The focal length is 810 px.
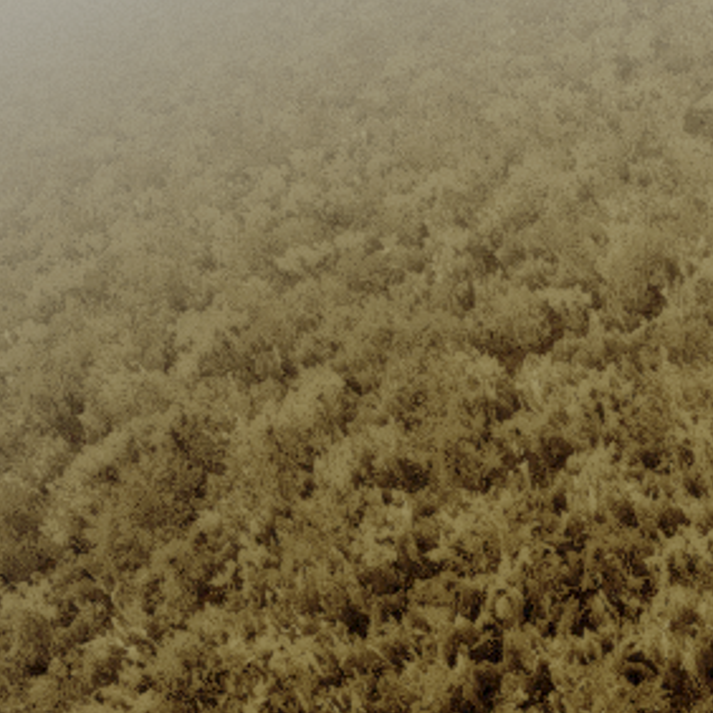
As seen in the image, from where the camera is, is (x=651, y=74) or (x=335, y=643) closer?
(x=335, y=643)

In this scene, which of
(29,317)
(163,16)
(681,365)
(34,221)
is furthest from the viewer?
(163,16)

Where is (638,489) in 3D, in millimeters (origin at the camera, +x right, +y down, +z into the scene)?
(1826, 807, 5416)

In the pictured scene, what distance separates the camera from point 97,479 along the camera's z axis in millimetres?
7666

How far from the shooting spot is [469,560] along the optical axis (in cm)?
584

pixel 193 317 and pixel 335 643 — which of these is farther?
pixel 193 317

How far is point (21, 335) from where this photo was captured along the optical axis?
1041 cm

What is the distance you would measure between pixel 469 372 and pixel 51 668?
11.5 ft

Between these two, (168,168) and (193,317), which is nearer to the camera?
(193,317)

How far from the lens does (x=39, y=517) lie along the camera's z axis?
295 inches

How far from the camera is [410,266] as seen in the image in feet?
29.0

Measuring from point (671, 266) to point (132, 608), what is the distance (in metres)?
5.03

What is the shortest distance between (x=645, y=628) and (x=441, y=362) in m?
2.57

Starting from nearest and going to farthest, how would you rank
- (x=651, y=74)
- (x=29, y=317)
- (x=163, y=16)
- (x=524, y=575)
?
(x=524, y=575), (x=651, y=74), (x=29, y=317), (x=163, y=16)

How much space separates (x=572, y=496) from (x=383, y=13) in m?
14.4

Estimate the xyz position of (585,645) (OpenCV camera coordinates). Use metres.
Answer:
(1.26, 1.51, 4.78)

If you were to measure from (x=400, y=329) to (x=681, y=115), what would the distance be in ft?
15.0

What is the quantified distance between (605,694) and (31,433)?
20.1 ft

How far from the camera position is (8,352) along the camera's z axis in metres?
9.97

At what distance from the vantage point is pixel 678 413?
5294mm

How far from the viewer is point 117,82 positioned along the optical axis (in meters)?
21.1

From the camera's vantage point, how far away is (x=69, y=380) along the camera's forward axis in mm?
9276

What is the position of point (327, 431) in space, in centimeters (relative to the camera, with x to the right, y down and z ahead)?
(-23, 56, 718)
